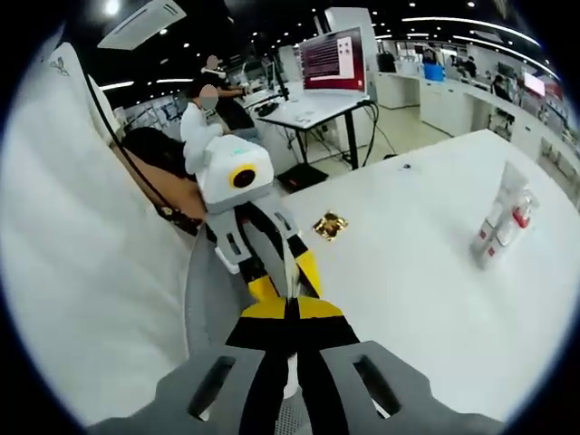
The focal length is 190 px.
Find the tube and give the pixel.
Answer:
[508,195]

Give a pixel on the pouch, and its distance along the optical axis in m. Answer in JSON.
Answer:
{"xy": [204, 290], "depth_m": 0.196}

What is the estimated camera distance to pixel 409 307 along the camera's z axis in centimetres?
23.6

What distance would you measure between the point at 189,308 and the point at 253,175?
154 mm

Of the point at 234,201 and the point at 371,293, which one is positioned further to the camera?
the point at 371,293

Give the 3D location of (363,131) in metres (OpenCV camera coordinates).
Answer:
(0.836, -0.956, 1.980)

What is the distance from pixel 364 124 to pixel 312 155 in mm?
728

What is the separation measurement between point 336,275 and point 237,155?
26.2 centimetres

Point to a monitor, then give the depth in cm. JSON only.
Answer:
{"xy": [335, 59], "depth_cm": 46.7}

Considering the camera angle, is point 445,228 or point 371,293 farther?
point 445,228

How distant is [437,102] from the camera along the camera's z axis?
1757 millimetres

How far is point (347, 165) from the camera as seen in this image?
6.137 feet

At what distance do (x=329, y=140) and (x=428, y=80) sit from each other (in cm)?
186.3

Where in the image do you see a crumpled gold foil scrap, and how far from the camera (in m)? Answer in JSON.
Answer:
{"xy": [331, 225], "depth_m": 0.407}

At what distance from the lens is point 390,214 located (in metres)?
0.381

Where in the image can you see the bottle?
(503,228)

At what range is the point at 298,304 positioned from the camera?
9.6 cm

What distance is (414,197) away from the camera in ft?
1.290

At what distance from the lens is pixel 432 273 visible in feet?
0.851

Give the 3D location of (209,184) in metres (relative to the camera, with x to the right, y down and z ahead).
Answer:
(-0.073, -0.026, 0.157)

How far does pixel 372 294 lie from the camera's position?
27.6 centimetres

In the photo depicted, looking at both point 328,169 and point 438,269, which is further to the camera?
point 328,169
